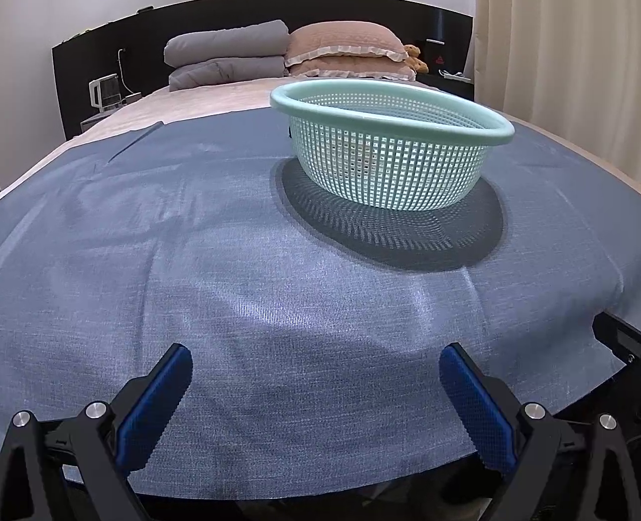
<question>Verify: the point at <168, 315> has smaller depth from the camera than the point at <237, 246>.
Options: No | Yes</question>
<answer>Yes</answer>
<question>Depth-wise, which is further back, the point at <161, 416> or the point at <329, 330>?
Options: the point at <161, 416> | the point at <329, 330></question>
<answer>the point at <329, 330></answer>
<question>What's the depth of the point at <119, 337> in this frame?
Options: 14.7 centimeters | 61.1 centimeters | 30.0 centimeters</question>
<answer>14.7 centimeters</answer>
<question>What is the true 3D distance from the point at <405, 105> to the point at <161, 416>?
Options: 69.0 centimeters | 33.7 centimeters</question>
<answer>33.7 centimeters</answer>
<question>closer to camera: the point at <405, 105> or the point at <94, 257>?
Options: the point at <405, 105> | the point at <94, 257></question>
<answer>the point at <94, 257></answer>
<question>Can you estimate how far the point at <119, 337> is from the point at <168, 315>?
Options: 3.5 centimeters | 1.7 centimeters | 0.8 centimeters</question>
<answer>3.5 centimeters</answer>
